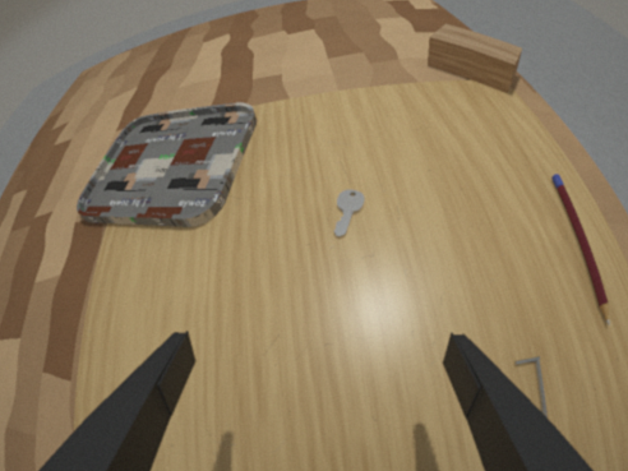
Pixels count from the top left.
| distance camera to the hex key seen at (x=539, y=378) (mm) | 145 |
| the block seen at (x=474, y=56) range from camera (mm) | 280 |
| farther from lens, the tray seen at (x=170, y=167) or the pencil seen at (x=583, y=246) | tray |
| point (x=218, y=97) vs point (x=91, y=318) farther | point (x=218, y=97) |
